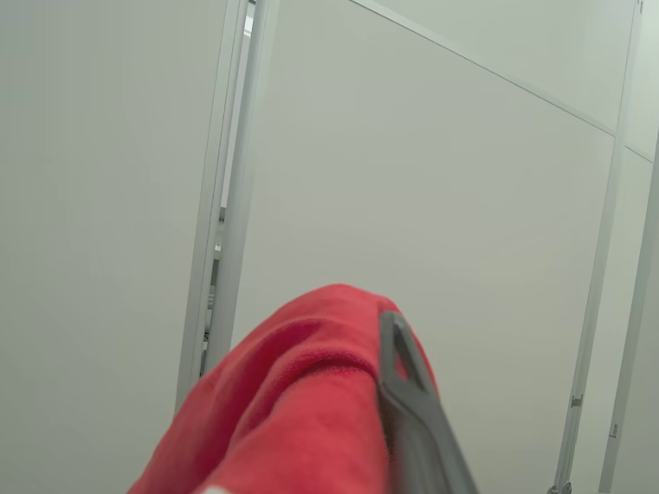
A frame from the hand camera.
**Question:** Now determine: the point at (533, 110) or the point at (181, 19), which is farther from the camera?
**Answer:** The point at (533, 110)

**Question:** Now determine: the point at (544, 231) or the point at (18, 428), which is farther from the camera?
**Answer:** The point at (544, 231)

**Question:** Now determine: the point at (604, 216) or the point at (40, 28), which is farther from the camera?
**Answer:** The point at (604, 216)

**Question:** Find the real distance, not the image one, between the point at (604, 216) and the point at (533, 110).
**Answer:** 34.2 centimetres

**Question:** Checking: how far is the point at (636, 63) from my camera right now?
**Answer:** 101.5 centimetres

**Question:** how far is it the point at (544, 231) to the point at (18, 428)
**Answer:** 104.8 centimetres

